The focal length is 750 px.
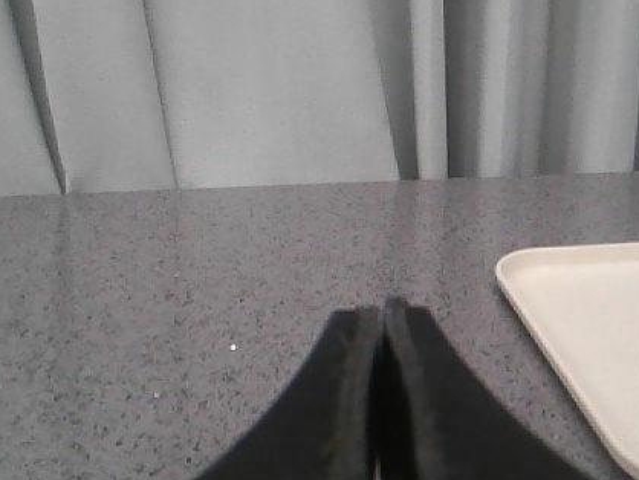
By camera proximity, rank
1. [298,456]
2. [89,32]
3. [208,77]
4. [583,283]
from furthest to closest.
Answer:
1. [208,77]
2. [89,32]
3. [583,283]
4. [298,456]

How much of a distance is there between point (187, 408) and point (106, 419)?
0.109 feet

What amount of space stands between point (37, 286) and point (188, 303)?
3.92 inches

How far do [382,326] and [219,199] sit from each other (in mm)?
502

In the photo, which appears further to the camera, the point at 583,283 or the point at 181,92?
the point at 181,92

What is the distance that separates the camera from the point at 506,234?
51.9 centimetres

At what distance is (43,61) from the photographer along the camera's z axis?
0.581m

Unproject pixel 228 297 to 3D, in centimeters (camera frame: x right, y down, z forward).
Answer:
(-5.2, 3.3, 44.5)

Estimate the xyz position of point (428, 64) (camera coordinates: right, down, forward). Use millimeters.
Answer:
(92, -147, 618)

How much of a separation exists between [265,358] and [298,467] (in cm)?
30.7

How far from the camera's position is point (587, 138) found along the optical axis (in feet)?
2.147

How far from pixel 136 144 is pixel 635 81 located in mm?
430

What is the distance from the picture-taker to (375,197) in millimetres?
599

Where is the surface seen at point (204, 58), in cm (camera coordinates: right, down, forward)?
(-9.4, -14.8, 61.3)

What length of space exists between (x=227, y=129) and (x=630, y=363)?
390 mm

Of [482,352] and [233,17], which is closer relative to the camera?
[482,352]

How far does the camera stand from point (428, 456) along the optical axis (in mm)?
77

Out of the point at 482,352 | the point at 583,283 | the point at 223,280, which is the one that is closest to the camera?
the point at 482,352

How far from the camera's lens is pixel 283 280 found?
1.516ft

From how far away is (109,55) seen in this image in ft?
1.919

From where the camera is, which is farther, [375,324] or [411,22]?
[411,22]

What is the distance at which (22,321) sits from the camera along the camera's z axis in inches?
16.81

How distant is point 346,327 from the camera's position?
0.367 feet
